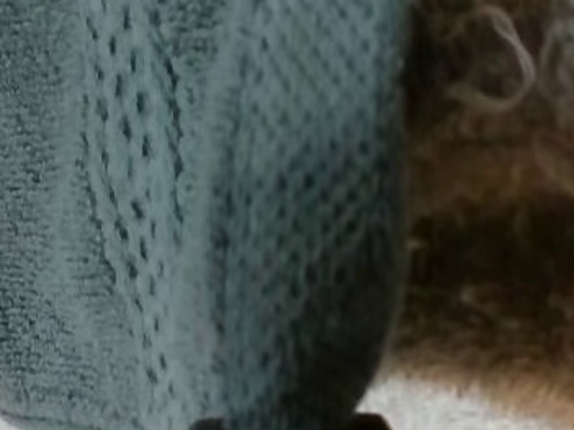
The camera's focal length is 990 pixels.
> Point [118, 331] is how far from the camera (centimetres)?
17.4 centimetres
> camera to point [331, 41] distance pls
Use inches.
4.4 inches
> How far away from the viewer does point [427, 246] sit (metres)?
0.134 metres
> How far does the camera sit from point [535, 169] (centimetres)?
11.9 centimetres
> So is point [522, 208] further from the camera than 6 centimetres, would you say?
yes
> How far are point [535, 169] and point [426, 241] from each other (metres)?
0.020 metres
